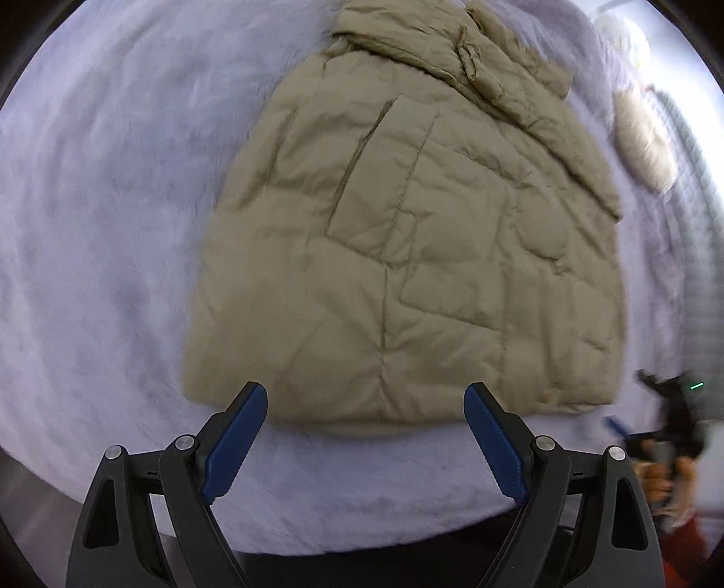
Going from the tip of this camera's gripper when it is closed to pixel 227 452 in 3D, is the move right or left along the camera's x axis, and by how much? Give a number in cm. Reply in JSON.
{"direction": "left", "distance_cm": 4.2}

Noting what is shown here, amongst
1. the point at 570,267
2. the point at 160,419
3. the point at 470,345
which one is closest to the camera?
the point at 160,419

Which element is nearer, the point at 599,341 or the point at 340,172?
the point at 340,172

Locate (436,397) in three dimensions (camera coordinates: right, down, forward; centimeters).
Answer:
(5.1, 6.2, 19.0)

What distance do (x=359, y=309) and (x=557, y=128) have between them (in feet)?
1.30

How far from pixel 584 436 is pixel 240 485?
463 millimetres

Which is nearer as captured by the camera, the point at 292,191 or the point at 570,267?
the point at 292,191

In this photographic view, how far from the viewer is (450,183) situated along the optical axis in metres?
0.19

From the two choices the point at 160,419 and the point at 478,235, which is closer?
the point at 160,419

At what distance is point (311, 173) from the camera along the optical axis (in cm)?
17.5

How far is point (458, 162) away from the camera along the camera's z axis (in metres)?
0.19

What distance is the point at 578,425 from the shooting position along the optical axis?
0.954 feet

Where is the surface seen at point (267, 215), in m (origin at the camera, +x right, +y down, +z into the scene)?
(-0.064, -0.062, 0.170)

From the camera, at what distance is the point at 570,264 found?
0.24 meters

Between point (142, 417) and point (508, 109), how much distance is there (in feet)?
1.52

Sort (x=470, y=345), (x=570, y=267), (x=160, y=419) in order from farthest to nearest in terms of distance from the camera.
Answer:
(x=570, y=267) > (x=470, y=345) > (x=160, y=419)

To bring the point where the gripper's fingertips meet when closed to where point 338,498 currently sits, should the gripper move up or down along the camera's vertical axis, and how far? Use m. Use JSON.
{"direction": "down", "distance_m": 0.108}

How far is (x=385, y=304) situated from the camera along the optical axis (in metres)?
0.18

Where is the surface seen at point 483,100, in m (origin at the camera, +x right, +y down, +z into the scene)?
(0.136, -0.240, 0.231)

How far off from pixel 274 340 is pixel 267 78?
21.2 cm

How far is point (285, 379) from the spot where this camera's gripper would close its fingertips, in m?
0.06

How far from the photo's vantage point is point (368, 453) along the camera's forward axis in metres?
0.19

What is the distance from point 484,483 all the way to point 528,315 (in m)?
0.17

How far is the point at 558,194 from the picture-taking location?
0.25 metres

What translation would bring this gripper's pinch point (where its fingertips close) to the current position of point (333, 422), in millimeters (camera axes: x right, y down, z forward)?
(-20, 40, 45)

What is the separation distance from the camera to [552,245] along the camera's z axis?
223 millimetres

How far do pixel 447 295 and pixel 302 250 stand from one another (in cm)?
10.4
